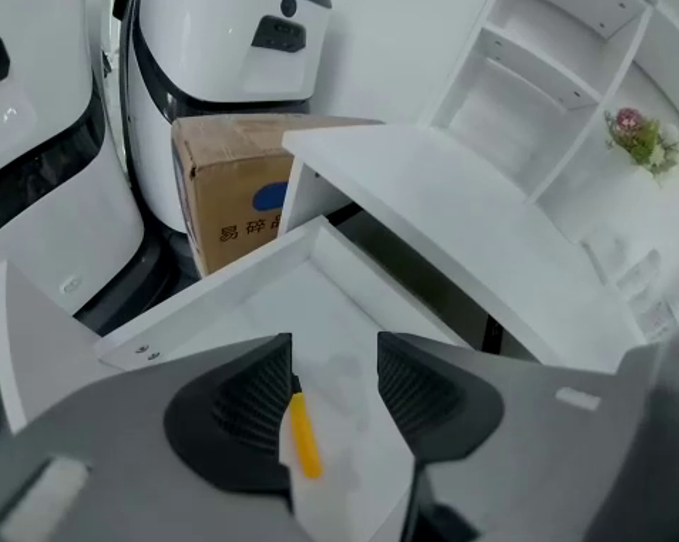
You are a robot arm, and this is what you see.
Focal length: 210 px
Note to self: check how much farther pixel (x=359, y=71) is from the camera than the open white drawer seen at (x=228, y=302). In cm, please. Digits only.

30.9

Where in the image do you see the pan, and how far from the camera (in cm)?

can't see any pan

